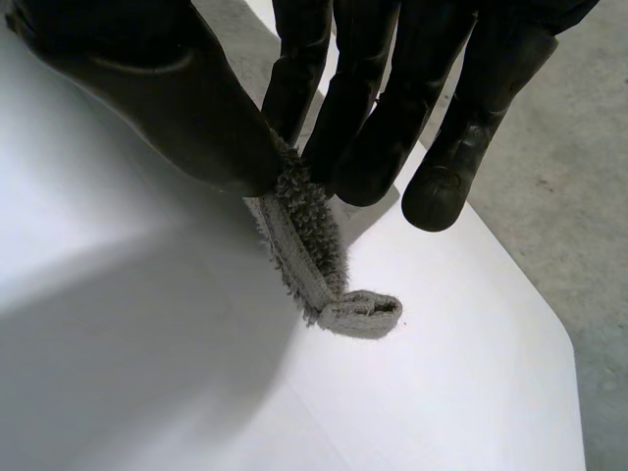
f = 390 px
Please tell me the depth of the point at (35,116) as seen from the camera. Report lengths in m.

0.193 m

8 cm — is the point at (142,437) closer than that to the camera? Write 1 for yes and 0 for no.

0

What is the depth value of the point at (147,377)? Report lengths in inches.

6.6 in

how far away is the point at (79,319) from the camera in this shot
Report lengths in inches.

6.3 in

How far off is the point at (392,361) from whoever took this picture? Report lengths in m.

0.285 m

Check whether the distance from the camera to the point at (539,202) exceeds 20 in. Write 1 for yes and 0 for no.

1

